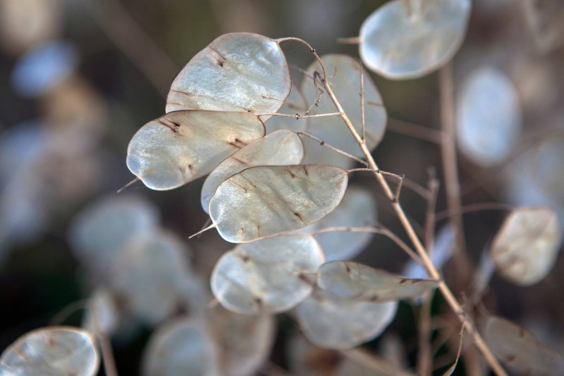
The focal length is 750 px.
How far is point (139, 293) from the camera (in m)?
0.31
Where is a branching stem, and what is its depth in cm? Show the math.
Location: (378, 231)
Endpoints: (313, 231), (422, 261)
Span in pixels = sqrt((422 - 313)^2 + (261 - 231)^2) = 113 px
True span ≈ 3.4 cm
Distance from the camera = focal length * true span / span in pixels = 750 * 3.4 / 113 = 22.6 cm
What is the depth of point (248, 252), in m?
0.23
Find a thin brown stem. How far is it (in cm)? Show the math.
Location: (452, 172)
Endpoints: (443, 67), (462, 285)
Span in pixels = sqrt((462 - 443)^2 + (285 - 67)^2) = 219 px
True span ≈ 8.8 cm
Distance from the camera = focal length * true span / span in pixels = 750 * 8.8 / 219 = 30.1 cm
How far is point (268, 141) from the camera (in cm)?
20.9
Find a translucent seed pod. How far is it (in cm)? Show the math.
Location: (274, 199)
Endpoints: (210, 216), (347, 181)
Span in pixels = sqrt((347 - 210)^2 + (216 - 181)^2) = 141 px
True span ≈ 3.8 cm
Distance from the camera = focal length * true span / span in pixels = 750 * 3.8 / 141 = 20.2 cm
